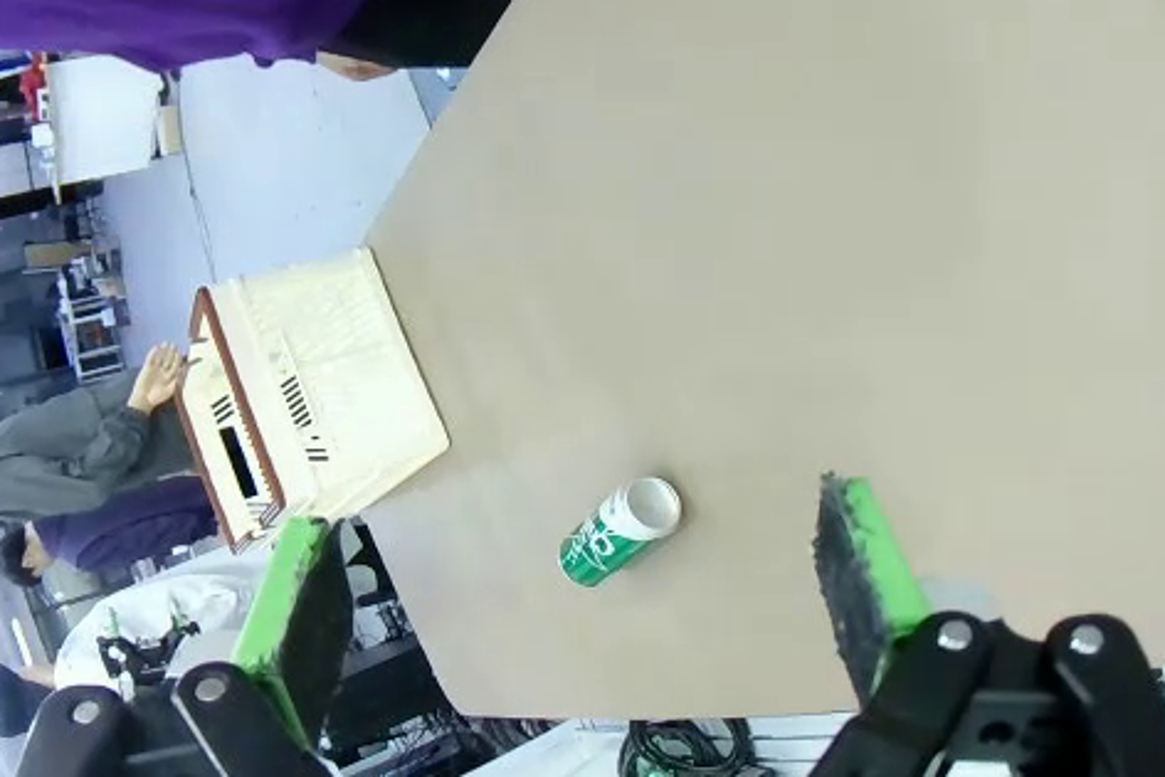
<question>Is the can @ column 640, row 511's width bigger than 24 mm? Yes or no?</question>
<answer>yes</answer>
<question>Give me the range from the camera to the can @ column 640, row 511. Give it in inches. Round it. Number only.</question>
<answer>26</answer>
